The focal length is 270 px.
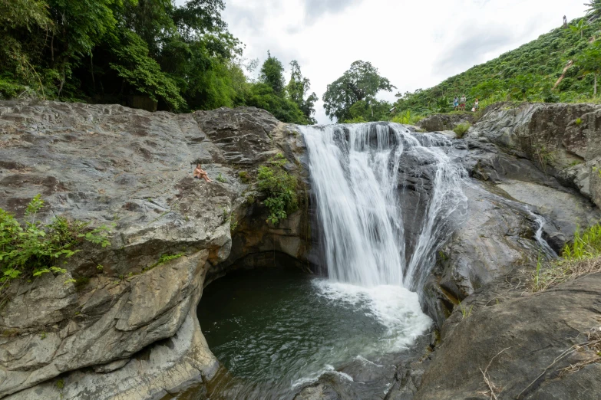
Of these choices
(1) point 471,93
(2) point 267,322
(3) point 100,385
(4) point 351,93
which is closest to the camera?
(3) point 100,385

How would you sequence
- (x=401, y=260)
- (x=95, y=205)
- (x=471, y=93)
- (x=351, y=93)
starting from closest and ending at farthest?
(x=95, y=205) < (x=401, y=260) < (x=471, y=93) < (x=351, y=93)

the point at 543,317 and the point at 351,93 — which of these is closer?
the point at 543,317

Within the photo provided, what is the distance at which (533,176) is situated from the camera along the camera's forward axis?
792cm

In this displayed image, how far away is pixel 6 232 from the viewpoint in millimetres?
3590

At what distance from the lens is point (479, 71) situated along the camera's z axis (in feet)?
100

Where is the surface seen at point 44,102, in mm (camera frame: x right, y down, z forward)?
(-6754, -2586, 7035)

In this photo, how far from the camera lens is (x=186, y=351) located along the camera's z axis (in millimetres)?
4766

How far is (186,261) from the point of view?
16.0ft

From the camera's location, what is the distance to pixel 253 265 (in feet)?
30.7

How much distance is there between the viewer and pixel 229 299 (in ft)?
25.1

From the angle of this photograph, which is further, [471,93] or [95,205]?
[471,93]

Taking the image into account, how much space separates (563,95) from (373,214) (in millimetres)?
11314

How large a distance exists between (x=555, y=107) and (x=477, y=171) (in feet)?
9.02

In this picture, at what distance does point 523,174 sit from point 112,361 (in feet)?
36.0

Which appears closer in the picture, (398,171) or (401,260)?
(401,260)

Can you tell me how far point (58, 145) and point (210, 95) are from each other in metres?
10.2

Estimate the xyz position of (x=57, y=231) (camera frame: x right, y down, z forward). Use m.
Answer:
(-3.59, 0.47, 3.93)

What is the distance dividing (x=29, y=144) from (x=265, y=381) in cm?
695

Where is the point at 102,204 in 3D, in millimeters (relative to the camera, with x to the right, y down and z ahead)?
(-3611, 77, 4855)

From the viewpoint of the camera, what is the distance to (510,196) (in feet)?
24.2

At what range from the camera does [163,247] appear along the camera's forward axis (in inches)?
185

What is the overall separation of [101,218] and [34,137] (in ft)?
11.5
